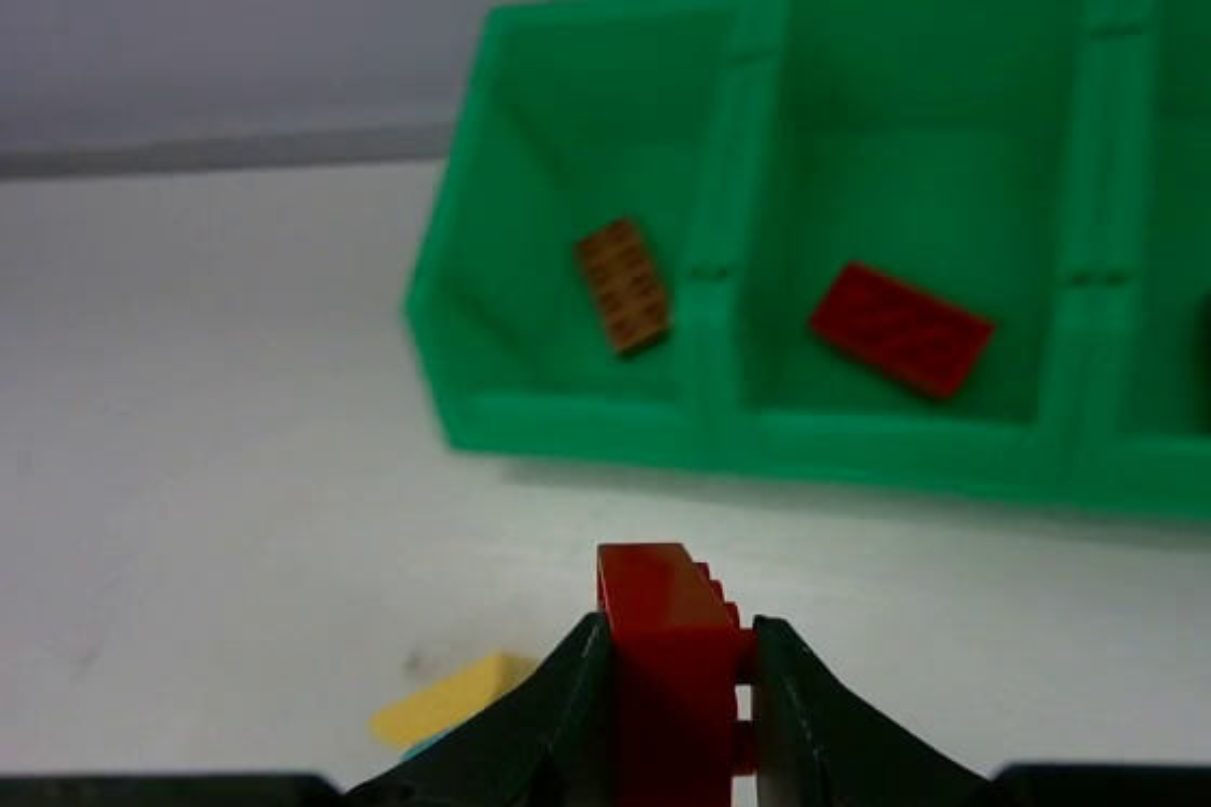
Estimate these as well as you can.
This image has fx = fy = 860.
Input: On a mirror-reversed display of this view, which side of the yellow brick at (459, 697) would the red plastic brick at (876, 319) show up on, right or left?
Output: left
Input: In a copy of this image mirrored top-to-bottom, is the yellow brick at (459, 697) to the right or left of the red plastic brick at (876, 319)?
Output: left
